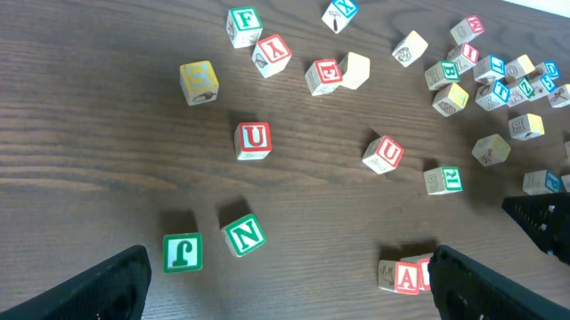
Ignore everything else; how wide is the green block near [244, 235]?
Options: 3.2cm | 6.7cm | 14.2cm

3.2cm

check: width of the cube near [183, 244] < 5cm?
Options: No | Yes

Yes

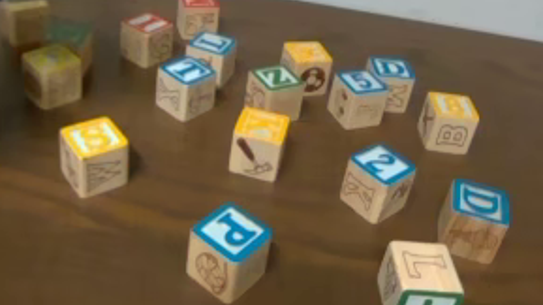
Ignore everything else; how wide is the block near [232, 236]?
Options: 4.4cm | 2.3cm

4.4cm

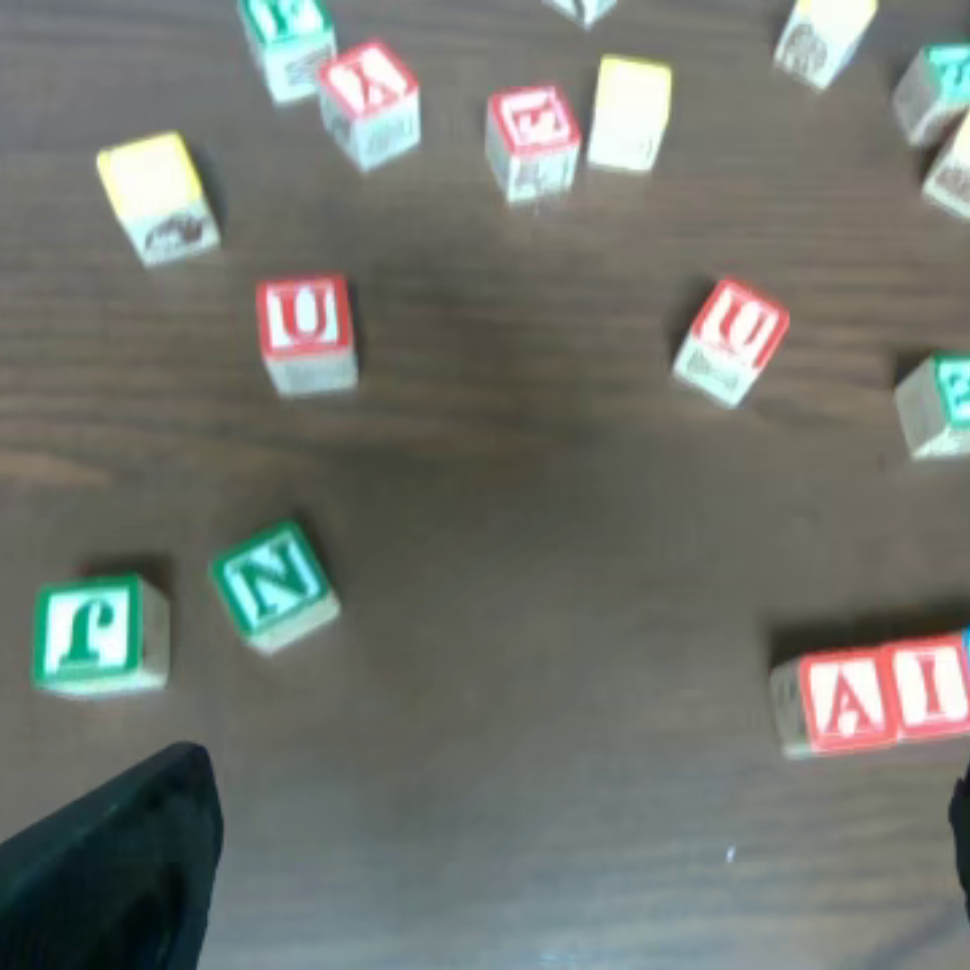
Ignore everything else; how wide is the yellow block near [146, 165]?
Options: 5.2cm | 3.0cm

3.0cm

